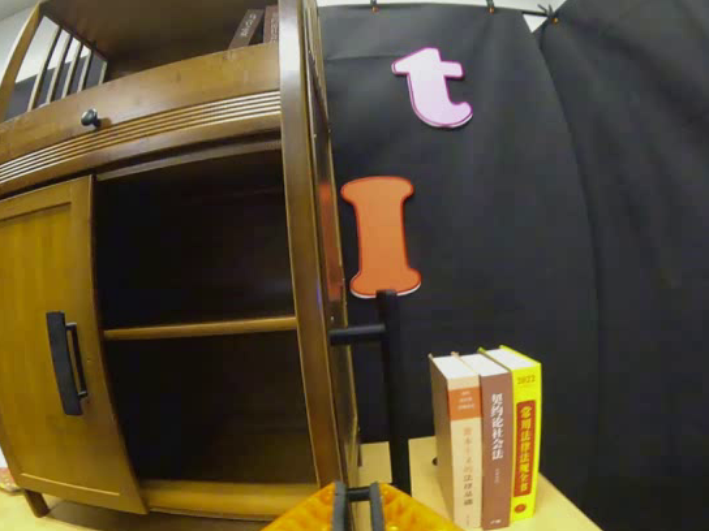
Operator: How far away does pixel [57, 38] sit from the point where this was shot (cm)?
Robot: It's 67.6 cm away.
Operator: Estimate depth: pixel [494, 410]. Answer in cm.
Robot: Looks like 49.3 cm.
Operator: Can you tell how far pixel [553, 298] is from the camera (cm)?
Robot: It's roughly 101.4 cm from the lens.
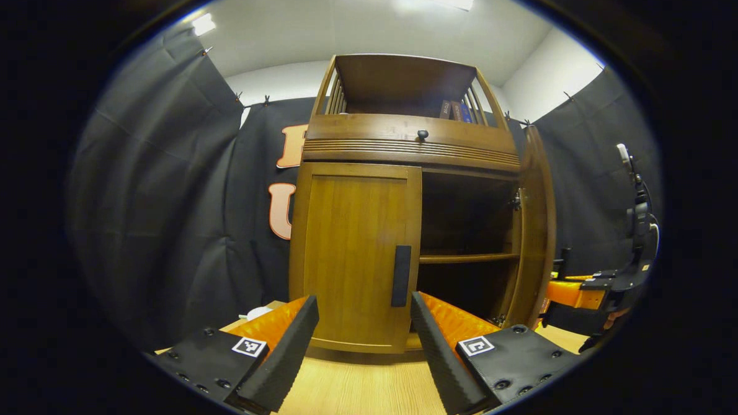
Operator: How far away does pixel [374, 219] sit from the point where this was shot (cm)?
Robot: It's 41.4 cm away.
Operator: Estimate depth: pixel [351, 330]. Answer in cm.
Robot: Looks like 38.1 cm.
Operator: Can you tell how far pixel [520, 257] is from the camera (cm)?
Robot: It's roughly 36.6 cm from the lens.
